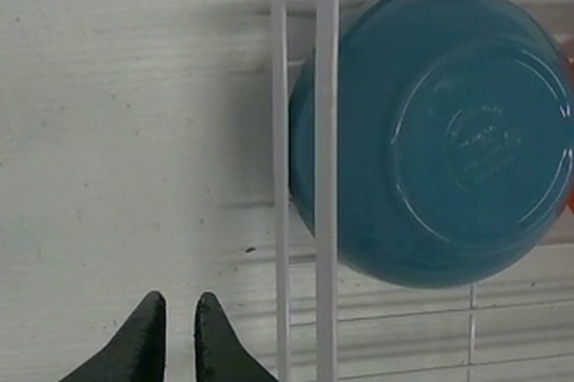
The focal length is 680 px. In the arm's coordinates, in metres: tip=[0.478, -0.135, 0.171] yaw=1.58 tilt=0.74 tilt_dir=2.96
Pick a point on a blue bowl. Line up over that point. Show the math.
Blue bowl: at (460, 99)
Going straight down, the gripper lands at: (129, 240)
Gap right in the image ≈ 0.104 m
Gap up in the image ≈ 0.058 m
Image right, in the arm's axes = (cos(yaw), sin(yaw)) = (cos(1.58), sin(1.58)) = (-0.009, 1.000)
Image up, in the arm's axes = (-sin(yaw), cos(yaw)) = (-1.000, -0.009)
Move = gap right · image right + gap up · image up = 0.104 · (-0.009, 1.000) + 0.058 · (-1.000, -0.009) = (-0.059, 0.103) m
Target = tip + move = (0.478, -0.135) + (-0.059, 0.103) = (0.419, -0.032) m
Length of the move = √((-0.059)² + 0.103²) = 0.119 m
Lined up before moving (within 0.02 m)? 0.119 ≥ 0.02, so no
